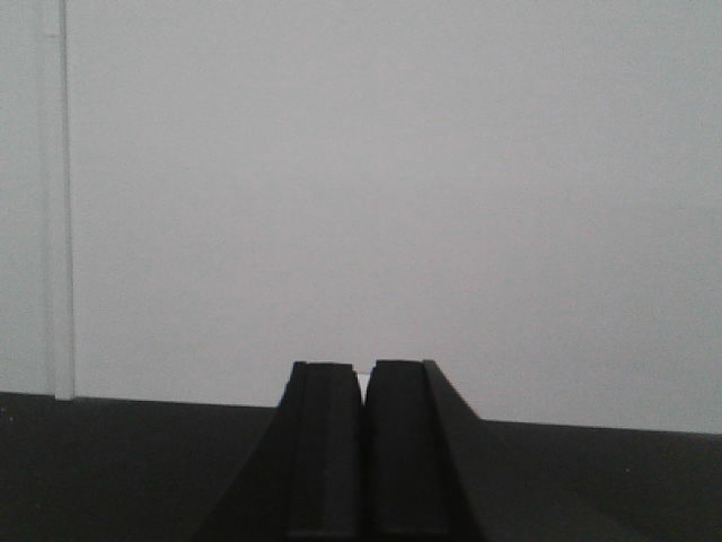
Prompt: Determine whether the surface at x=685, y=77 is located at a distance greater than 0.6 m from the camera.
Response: yes

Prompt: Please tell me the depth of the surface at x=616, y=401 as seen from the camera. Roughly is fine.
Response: 91 cm

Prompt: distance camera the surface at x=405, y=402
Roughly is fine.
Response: 10 cm

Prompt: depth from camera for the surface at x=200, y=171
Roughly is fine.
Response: 84 cm

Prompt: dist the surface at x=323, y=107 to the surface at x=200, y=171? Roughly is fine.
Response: 21 cm

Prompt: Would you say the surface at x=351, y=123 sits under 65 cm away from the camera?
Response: no

